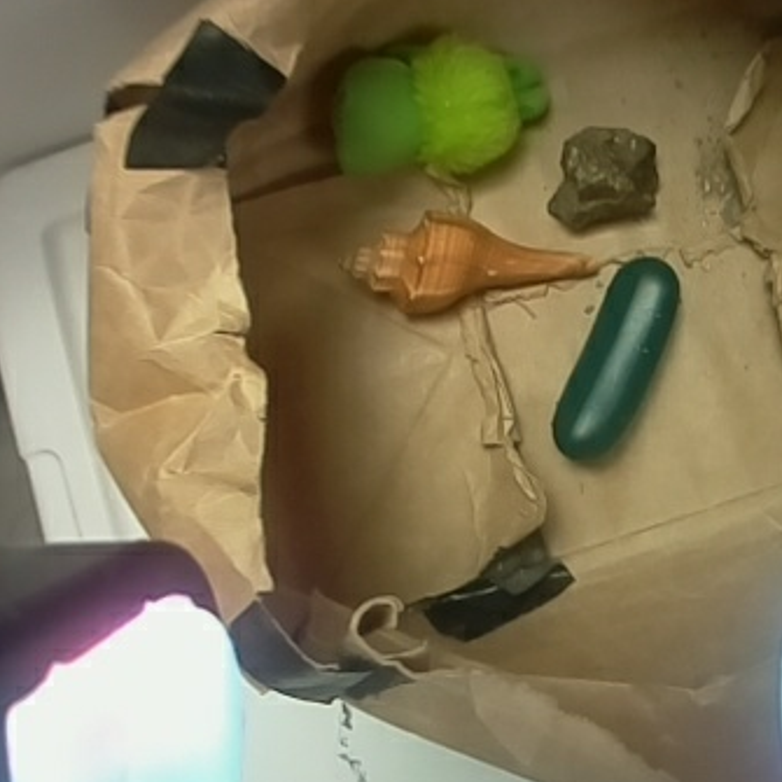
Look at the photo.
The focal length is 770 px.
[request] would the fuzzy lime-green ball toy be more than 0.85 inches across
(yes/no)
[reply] yes
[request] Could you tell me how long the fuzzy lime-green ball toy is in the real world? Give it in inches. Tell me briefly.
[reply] It's about 2.9 inches long.
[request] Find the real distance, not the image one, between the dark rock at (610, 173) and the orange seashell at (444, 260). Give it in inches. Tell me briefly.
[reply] Best guess: 2.4 inches.
